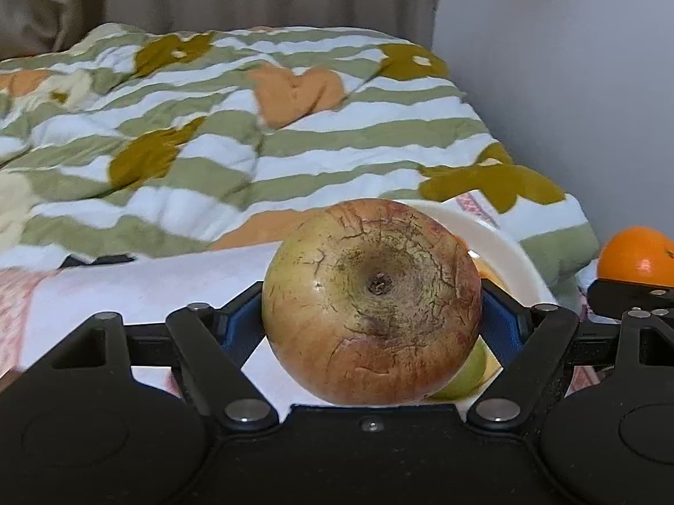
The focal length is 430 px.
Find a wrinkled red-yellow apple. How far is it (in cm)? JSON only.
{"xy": [373, 294], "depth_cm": 11.4}
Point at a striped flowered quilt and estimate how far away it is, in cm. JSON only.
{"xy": [136, 143], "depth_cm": 71.0}
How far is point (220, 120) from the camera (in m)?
0.746
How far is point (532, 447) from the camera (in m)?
0.053
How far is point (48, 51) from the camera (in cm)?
101.6
